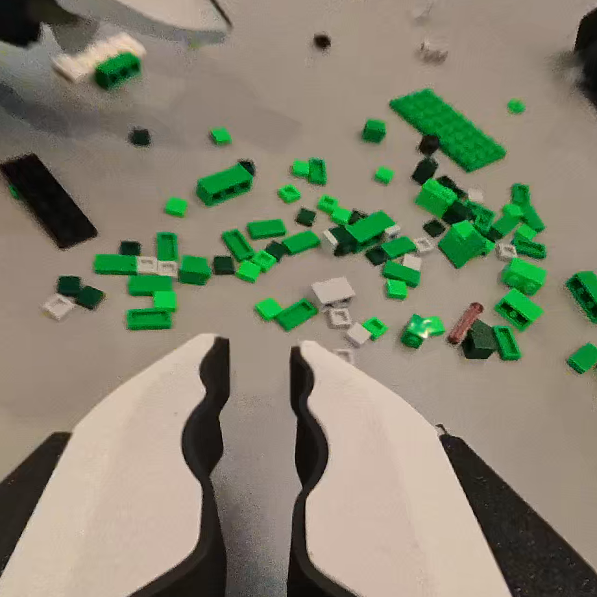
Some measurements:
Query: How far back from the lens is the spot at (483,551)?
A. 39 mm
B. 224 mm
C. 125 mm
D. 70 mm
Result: D
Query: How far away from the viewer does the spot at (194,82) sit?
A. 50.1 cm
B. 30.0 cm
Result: B
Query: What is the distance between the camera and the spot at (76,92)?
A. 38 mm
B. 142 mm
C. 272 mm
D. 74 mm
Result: C
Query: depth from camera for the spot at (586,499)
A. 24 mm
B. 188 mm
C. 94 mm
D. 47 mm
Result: B
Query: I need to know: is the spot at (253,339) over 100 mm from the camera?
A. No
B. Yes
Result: B
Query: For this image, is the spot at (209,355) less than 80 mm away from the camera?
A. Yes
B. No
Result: B
